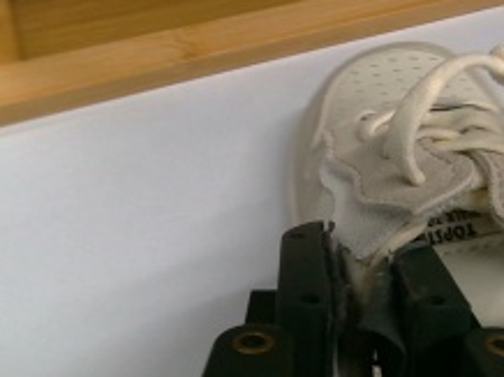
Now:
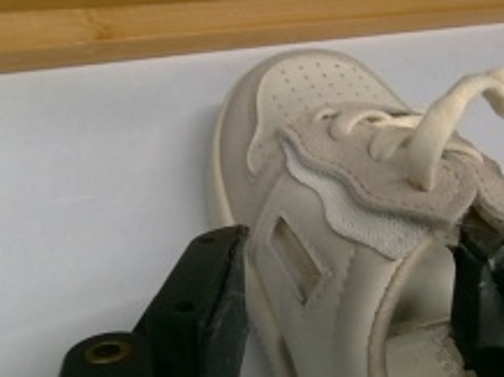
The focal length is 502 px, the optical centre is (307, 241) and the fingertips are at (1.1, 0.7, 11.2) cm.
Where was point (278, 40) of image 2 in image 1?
[359, 35]
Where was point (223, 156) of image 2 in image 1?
[296, 163]
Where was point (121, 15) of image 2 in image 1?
[205, 30]
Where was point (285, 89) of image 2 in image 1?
[351, 90]
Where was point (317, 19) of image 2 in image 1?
[398, 8]
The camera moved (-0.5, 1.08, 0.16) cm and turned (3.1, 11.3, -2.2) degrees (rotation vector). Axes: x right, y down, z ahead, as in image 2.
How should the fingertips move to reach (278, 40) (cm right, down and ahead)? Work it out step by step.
Match in image 1: (359, 35)
Lens distortion: small
Corrected for the turn = (359, 35) rotated by (-3.1, -11.3, 2.2) degrees = (267, 67)
Shift in y = 67 - 40 = 27 px
Pixels from centre = 67 - 241 = -174 px
Depth = (focal length × move down - pixels from centre × move ahead) / shift = (502 × 1.08 - (-174) × 0.16) / 27 = (542.16 - (-27.84)) / 27 = 570 / 27 = 21.1 cm
Right of the camera = (x - centre x) × depth / focal length = (278 - 307) × 21.1 / 502 = -1.2 cm
Down from the camera = (y - centre y) × depth / focal length = (40 - 241) × 21.1 / 502 = -8.4 cm
Offset = (right, down, depth) - fingertips = (-1.2, -8.4, 21.1) - (1.1, 0.7, 11.2) = (-2.3, -9.1, 9.9) cm
Between the fingers? no
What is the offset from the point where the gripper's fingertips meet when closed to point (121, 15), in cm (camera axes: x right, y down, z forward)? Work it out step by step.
Match in image 1: (205, 30)
Lens distortion: small
Corrected for the turn = (205, 30) rotated by (-3.1, -11.3, 2.2) degrees = (108, 44)
Shift in y = 44 - 15 = 29 px
Pixels from centre = 44 - 241 = -197 px
Depth = (focal length × move down - pixels from centre × move ahead) / shift = (502 × 1.08 - (-197) × 0.16) / 29 = (542.16 - (-31.52)) / 29 = 573.68 / 29 = 19.8 cm
Right of the camera = (x - centre x) × depth / focal length = (121 - 307) × 19.8 / 502 = -7.3 cm
Down from the camera = (y - centre y) × depth / focal length = (15 - 241) × 19.8 / 502 = -8.9 cm
Offset = (right, down, depth) - fingertips = (-7.3, -8.9, 19.8) - (1.1, 0.7, 11.2) = (-8.4, -9.6, 8.6) cm
Between the fingers? no
